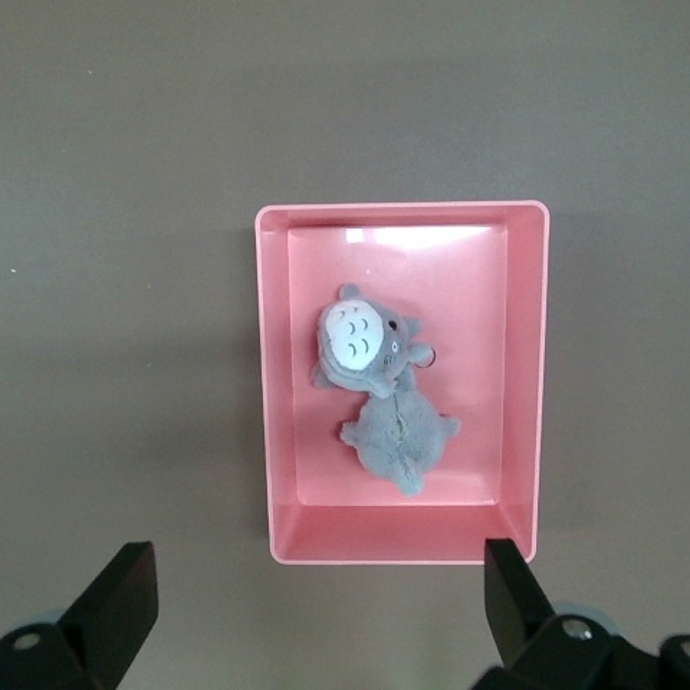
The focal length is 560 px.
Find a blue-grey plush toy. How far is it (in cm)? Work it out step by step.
Pixel: (400, 437)
Opposite edges: (370, 397), (432, 467)
Apparent size = √((432 − 370)² + (467 − 397)²) = 94 px
Actual size ≈ 8.8 cm
Depth = focal length × actual size ÷ apparent size = 560 × 8.8 ÷ 94 = 52.4 cm
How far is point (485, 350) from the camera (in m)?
0.565
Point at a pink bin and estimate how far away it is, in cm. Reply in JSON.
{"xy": [460, 266], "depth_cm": 55.2}
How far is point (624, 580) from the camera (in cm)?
60.1
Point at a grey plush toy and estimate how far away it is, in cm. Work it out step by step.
Pixel: (368, 348)
Opposite edges: (318, 332), (431, 354)
Apparent size = √((431 − 318)² + (354 − 332)²) = 115 px
Actual size ≈ 11.2 cm
Depth = focal length × actual size ÷ apparent size = 560 × 11.2 ÷ 115 = 54.5 cm
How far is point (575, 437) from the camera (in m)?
0.577
